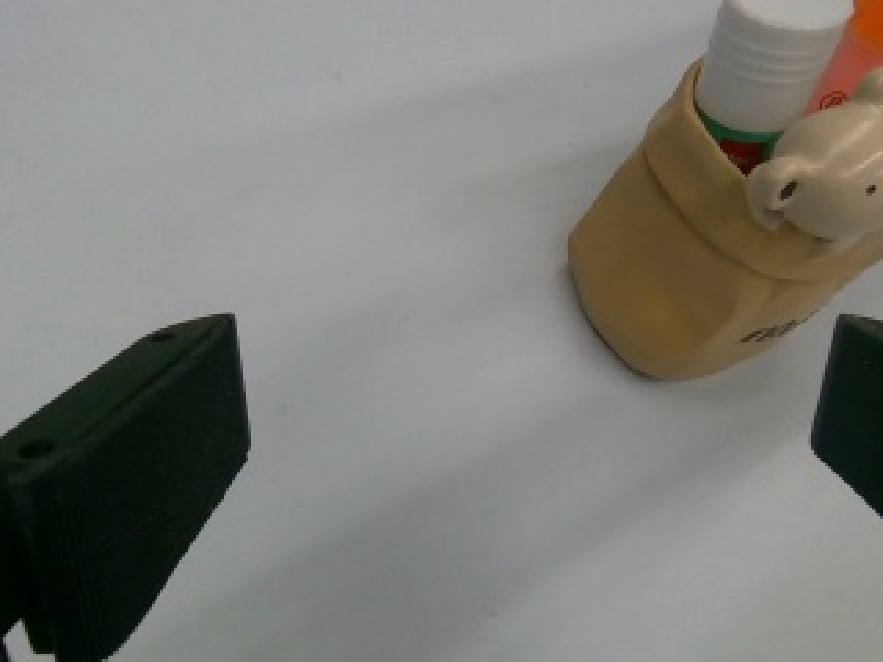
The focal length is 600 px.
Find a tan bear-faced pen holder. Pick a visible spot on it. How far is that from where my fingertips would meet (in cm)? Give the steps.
Where the fingertips would meet: at (544, 342), depth ≈ 11.2 cm
Tan bear-faced pen holder: at (699, 282), depth ≈ 15.7 cm
Forward = object depth - fingertip depth = 15.7 - 11.2 = 4.5 cm
Right of the fingertips ≈ 4.5 cm
Down from the fingertips ≈ -1.5 cm
Straight-line distance = √(forward² + right² + down²) = √(4.5² + 4.5² + (-1.5)²) = 6.5 cm
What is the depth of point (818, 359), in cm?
21.5
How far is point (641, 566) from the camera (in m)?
0.168
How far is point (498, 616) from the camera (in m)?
0.155
